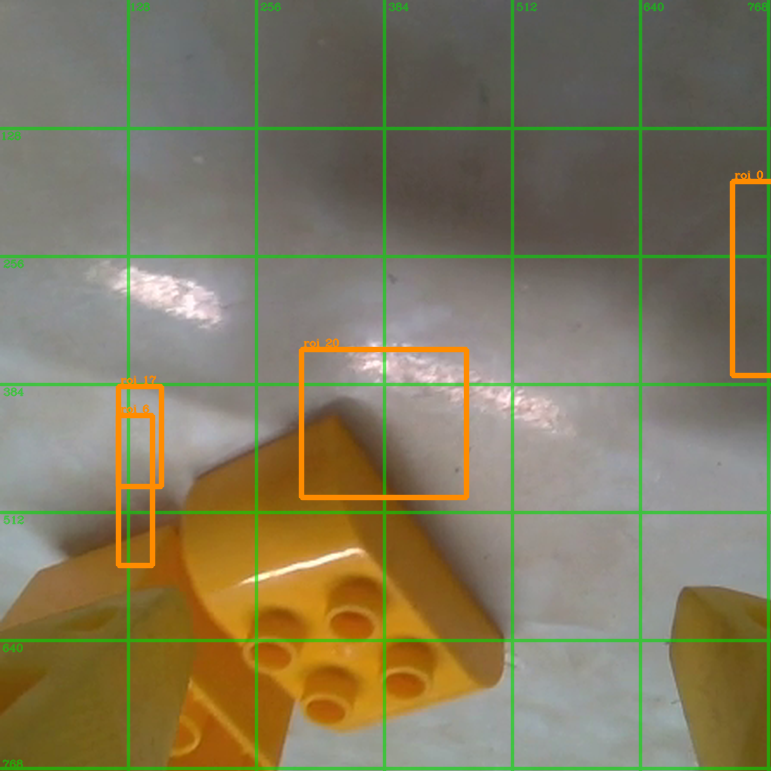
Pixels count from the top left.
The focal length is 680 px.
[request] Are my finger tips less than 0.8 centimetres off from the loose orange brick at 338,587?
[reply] no
